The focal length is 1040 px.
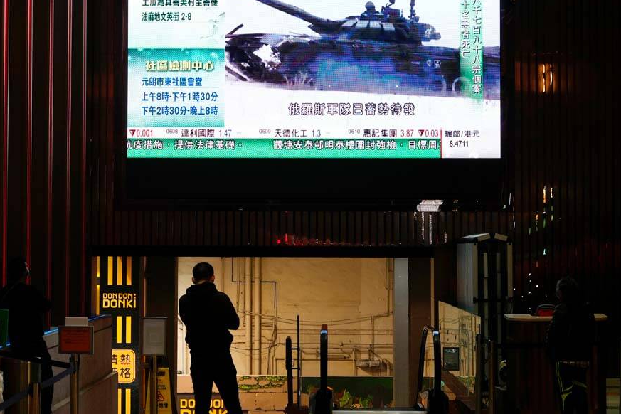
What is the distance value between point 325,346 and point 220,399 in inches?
345

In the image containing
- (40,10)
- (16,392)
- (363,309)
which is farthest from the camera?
(363,309)

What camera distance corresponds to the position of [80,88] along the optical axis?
1340cm

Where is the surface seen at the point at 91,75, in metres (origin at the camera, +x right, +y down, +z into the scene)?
(-2.87, -1.72, 13.59)

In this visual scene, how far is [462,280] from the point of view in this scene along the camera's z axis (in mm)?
11947

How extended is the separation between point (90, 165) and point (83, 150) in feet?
0.97

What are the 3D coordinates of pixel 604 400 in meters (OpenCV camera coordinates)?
(2.79, 1.84, 9.96)

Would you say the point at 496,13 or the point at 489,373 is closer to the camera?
the point at 489,373

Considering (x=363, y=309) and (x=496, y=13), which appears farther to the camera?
(x=363, y=309)

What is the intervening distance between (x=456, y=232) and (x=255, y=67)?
338 cm

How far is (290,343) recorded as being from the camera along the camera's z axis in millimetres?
11259

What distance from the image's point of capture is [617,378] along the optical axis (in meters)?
13.7

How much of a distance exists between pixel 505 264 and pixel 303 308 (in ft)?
33.0

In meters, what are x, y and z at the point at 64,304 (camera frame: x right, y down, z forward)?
(-3.00, 1.19, 12.63)

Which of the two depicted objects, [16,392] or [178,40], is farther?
[178,40]

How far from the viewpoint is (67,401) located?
11538 mm

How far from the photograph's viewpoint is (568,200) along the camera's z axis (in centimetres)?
1366

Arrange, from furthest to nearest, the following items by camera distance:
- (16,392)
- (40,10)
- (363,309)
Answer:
(363,309), (40,10), (16,392)

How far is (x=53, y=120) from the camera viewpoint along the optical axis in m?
12.5

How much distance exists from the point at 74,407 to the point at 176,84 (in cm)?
663

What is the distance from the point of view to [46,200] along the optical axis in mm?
11927

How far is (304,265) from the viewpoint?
800 inches

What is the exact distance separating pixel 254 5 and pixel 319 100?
4.81ft
